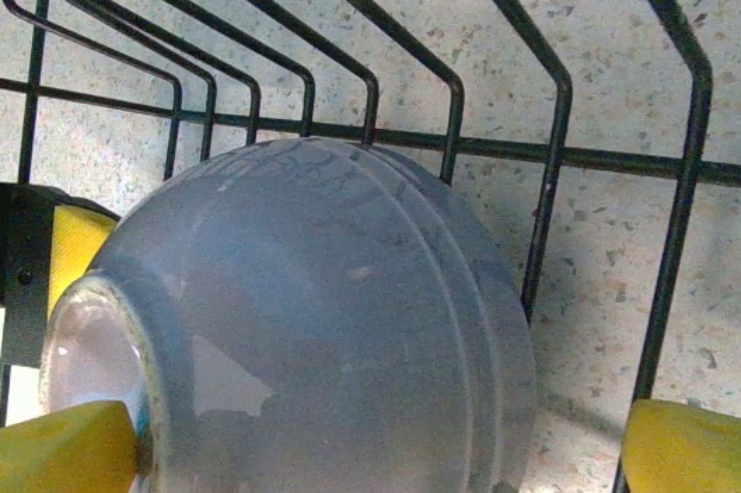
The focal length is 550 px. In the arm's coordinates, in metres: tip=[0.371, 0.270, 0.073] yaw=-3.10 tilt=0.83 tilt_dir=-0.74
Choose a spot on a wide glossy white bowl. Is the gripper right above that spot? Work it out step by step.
Wide glossy white bowl: pixel (301, 318)
Where the gripper would land: (378, 430)
Gap right in the image ≈ -0.004 m
Gap up in the image ≈ 0.020 m
Image right, in the arm's axes = (cos(yaw), sin(yaw)) = (cos(-3.10), sin(-3.10)) = (-0.999, -0.042)
Image up, in the arm's axes = (-sin(yaw), cos(yaw)) = (0.042, -0.999)
Move = gap right · image right + gap up · image up = -0.004 · (-0.999, -0.042) + 0.020 · (0.042, -0.999) = (0.005, -0.020) m
Goal = tip + move = (0.371, 0.270) + (0.005, -0.020) = (0.376, 0.250) m
Length of the move = √(0.005² + (-0.020)²) = 0.021 m
Lined up (within 0.02 m)? 0.021 ≥ 0.02, so no
